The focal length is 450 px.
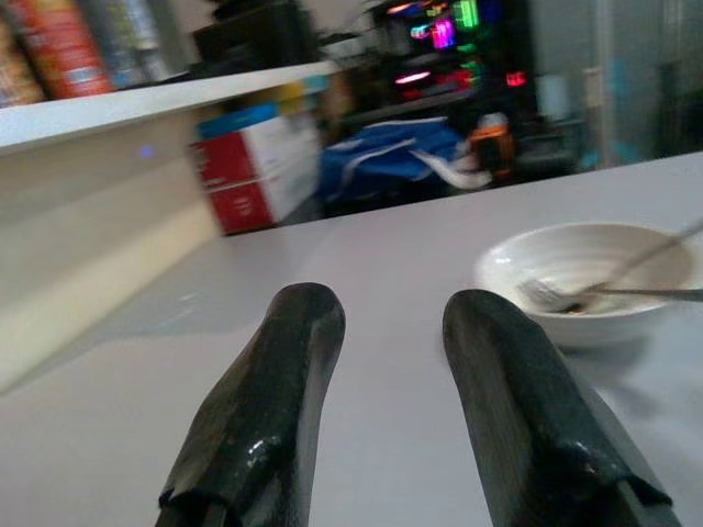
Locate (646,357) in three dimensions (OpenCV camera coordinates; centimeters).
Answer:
(21.3, 6.8, 32.4)

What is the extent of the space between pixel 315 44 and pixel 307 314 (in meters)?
1.222

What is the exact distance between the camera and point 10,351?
586 mm

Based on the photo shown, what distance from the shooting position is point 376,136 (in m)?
0.892

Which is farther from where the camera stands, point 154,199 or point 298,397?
point 154,199

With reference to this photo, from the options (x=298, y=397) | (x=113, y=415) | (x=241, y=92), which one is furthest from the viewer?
(x=241, y=92)

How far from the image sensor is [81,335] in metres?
0.676

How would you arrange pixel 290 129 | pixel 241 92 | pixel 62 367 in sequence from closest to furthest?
pixel 62 367 < pixel 241 92 < pixel 290 129

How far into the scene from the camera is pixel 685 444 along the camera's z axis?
0.259 meters

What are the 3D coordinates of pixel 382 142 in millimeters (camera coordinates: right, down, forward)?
(51, -240, 869)

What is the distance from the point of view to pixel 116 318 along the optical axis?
69.5cm

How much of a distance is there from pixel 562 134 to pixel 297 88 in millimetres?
558

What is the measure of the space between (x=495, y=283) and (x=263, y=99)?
77.2 cm

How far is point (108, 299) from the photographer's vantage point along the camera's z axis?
0.729 metres

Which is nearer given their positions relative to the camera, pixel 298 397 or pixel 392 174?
pixel 298 397

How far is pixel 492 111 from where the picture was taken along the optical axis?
102.2 centimetres

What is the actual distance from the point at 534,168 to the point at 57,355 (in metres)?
0.826

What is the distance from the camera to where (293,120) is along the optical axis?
104.5cm

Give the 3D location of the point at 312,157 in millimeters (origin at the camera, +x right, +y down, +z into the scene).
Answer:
(-110, -267, 1109)

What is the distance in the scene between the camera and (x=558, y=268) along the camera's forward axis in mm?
403

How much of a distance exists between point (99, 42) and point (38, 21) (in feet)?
0.264

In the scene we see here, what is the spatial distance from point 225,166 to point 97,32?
331 millimetres

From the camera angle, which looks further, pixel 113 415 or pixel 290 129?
pixel 290 129
